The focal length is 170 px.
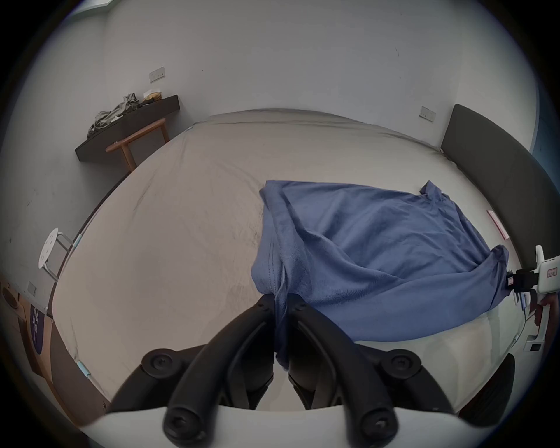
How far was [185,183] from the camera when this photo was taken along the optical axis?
41.1 centimetres

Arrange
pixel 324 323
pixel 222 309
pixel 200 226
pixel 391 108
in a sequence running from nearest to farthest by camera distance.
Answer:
pixel 324 323 → pixel 222 309 → pixel 200 226 → pixel 391 108

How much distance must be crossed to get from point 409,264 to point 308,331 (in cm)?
26.1

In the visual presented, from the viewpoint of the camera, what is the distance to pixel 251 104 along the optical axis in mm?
986

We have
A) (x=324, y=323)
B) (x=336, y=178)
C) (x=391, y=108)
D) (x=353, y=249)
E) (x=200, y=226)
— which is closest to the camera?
(x=324, y=323)

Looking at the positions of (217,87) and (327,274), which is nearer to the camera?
(327,274)

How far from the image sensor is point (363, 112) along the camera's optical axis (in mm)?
925

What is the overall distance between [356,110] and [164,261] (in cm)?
135.2

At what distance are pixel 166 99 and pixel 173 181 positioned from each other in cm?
102.5

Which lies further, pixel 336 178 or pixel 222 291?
pixel 336 178

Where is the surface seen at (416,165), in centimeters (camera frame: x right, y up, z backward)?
(62.3, 27.2, -56.1)

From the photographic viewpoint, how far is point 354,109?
0.926m

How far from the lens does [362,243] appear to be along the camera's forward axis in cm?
25.7

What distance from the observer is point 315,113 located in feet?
3.144

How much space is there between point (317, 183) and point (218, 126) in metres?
0.746

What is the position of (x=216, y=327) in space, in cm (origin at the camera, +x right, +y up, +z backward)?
(-8.8, -14.2, -19.0)

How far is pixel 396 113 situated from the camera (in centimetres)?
85.9

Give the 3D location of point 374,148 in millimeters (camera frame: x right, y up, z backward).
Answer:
(424, 343, -617)

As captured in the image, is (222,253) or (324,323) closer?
(324,323)

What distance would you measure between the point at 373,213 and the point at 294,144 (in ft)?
1.347

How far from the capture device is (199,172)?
17.49 inches

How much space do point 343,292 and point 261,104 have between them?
1.254 meters

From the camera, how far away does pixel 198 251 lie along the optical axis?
271mm
